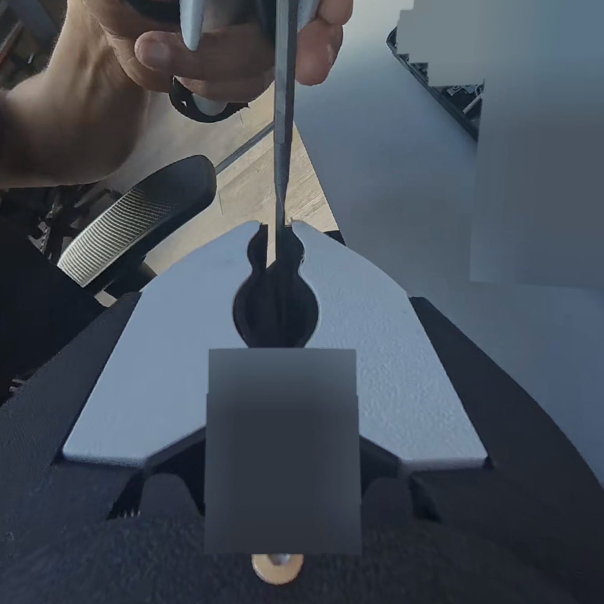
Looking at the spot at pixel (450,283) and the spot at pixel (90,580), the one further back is the spot at pixel (450,283).
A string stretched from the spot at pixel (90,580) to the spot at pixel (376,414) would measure 4.4 cm.
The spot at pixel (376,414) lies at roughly 7.4 cm from the camera.
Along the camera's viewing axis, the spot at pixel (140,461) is 6.5 cm out.
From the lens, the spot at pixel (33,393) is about 7.2 cm away.
